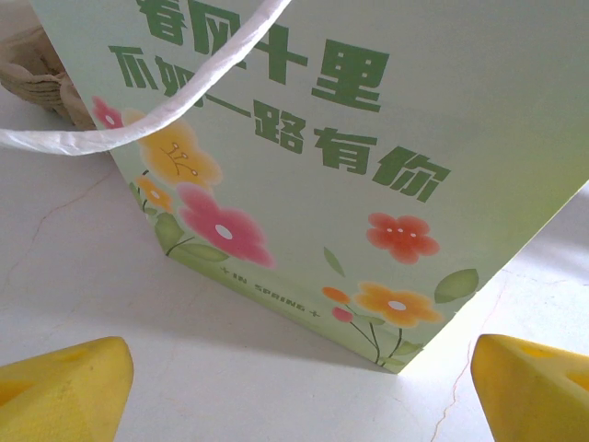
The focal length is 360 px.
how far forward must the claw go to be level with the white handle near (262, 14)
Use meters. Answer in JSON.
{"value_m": 0.034}
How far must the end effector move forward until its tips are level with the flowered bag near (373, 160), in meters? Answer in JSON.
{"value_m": 0.044}
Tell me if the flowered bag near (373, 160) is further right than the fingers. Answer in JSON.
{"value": true}
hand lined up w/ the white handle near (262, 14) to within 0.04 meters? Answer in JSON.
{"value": false}
